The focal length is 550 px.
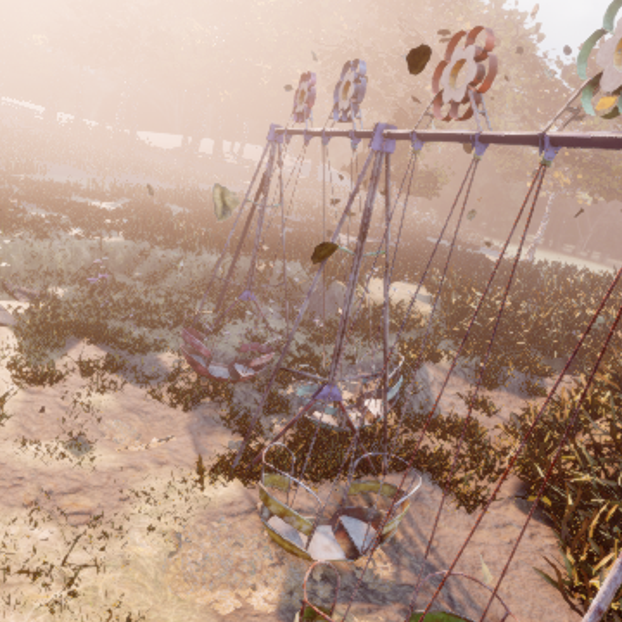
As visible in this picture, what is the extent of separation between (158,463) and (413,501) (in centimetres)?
463

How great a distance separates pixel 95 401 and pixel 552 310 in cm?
1746

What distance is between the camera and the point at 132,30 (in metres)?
50.7

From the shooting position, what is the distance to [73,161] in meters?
49.1

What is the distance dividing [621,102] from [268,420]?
372 inches

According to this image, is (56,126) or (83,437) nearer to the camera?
(83,437)

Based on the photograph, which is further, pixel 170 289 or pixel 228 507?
pixel 170 289

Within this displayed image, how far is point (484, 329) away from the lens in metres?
19.8

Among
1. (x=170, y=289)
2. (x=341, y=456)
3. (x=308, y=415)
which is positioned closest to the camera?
(x=341, y=456)

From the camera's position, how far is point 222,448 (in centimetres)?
1094

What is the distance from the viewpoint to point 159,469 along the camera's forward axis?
941cm

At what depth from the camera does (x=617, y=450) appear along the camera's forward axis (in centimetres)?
1083

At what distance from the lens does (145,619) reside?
6.78m

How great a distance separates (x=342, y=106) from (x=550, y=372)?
1186cm

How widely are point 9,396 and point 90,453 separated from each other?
257cm

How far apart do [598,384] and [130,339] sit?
1182 centimetres

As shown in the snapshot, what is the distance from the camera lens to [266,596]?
7.66 metres

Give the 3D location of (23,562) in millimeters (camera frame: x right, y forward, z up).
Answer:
(-3626, 6877, -3133)

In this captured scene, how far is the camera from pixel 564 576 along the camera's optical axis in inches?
358

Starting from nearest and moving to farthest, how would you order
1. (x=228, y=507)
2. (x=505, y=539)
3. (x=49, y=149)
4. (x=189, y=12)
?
(x=228, y=507), (x=505, y=539), (x=49, y=149), (x=189, y=12)

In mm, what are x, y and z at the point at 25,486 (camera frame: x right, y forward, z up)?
(-4348, 8238, -2634)

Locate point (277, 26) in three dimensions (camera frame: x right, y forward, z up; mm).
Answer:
(-3893, 59644, 31687)

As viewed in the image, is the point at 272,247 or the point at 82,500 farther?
the point at 272,247
